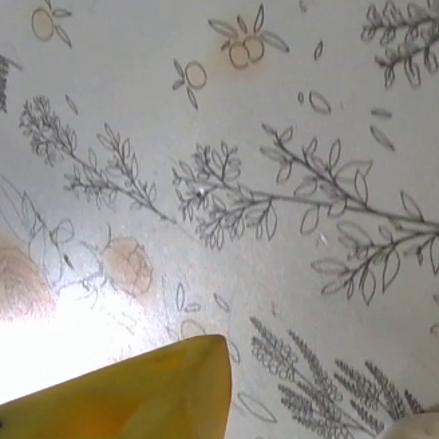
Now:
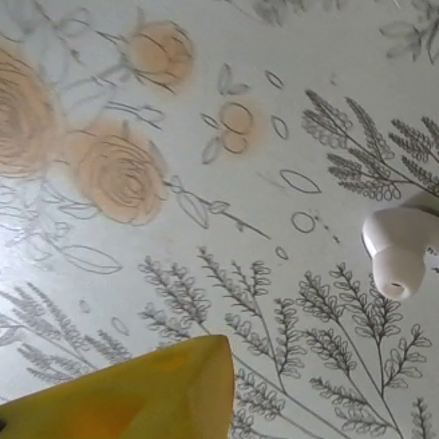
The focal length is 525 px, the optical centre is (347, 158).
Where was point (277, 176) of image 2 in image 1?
[235, 397]
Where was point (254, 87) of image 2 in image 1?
[206, 308]
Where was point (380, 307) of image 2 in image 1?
out of view
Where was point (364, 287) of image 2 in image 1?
out of view
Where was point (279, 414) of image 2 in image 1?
out of view
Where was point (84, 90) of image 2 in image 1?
[76, 291]
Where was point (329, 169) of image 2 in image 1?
[282, 400]
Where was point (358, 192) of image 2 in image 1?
[311, 428]
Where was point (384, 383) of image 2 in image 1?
out of view
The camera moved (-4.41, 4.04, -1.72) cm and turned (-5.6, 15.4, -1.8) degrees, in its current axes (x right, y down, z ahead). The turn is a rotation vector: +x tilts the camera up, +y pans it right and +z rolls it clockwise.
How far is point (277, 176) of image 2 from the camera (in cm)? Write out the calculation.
In image 1: (235, 397)
Lens distortion: small
With the camera's turn undone = (235, 397) rotated by (5.6, -15.4, 1.8) degrees = (75, 352)
Shift in x = 75 - 277 = -202 px
Pixels from centre = 75 - 347 = -272 px
Depth = (focal length × move right - pixels from centre × move ahead) / shift = (525 × (-4.41) - (-272) × (-1.72)) / (-202) = (-2315.25 - 467.84) / (-202) = -2783.09 / (-202) = 13.8 cm
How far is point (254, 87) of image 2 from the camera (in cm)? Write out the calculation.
In image 1: (206, 308)
Lens distortion: small
With the camera's turn undone = (206, 308) rotated by (5.6, -15.4, 1.8) degrees = (40, 261)
Shift in x = 40 - 254 = -214 px
Pixels from centre = 40 - 347 = -307 px
Depth = (focal length × move right - pixels from centre × move ahead) / shift = (525 × (-4.41) - (-307) × (-1.72)) / (-214) = (-2315.25 - 528.04) / (-214) = -2843.29 / (-214) = 13.3 cm
